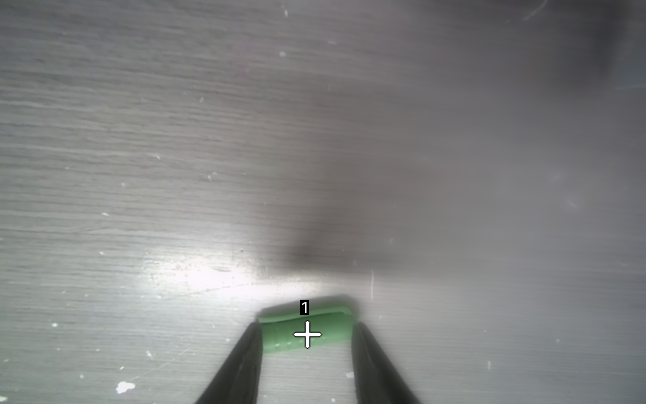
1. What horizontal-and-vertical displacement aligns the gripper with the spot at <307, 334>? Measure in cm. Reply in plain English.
Translate 0.1 centimetres to the right and 2.4 centimetres down.
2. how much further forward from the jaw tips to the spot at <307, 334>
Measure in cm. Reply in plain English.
About 1.6 centimetres along the axis.
